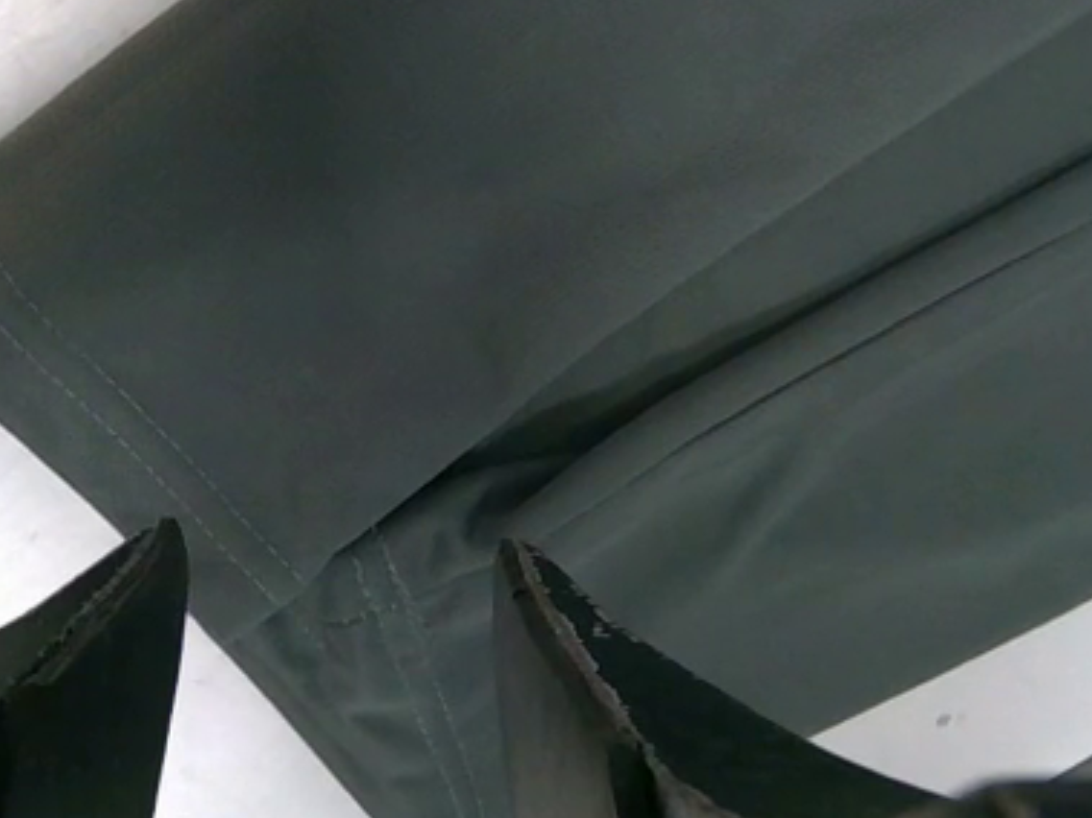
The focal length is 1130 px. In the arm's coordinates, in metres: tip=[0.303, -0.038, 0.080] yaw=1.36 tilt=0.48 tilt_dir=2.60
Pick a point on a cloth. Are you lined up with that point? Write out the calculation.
Cloth: pixel (736, 182)
Where the gripper would land: (293, 379)
Gap right in the picture ≈ 0.086 m
Gap up in the picture ≈ 0.033 m
Picture right, in the arm's axes = (cos(yaw), sin(yaw)) = (cos(1.36), sin(1.36)) = (0.209, 0.978)
Picture up, in the arm's axes = (-sin(yaw), cos(yaw)) = (-0.978, 0.209)
Move = gap right × picture right + gap up × picture up = 0.086 × (0.209, 0.978) + 0.033 × (-0.978, 0.209) = (-0.014, 0.091) m
Goal = tip + move = (0.303, -0.038) + (-0.014, 0.091) = (0.289, 0.053) m
Distance to move = √((-0.014)² + 0.091²) = 0.092 m
Lined up (within 0.02 m)? 0.092 ≥ 0.02, so no
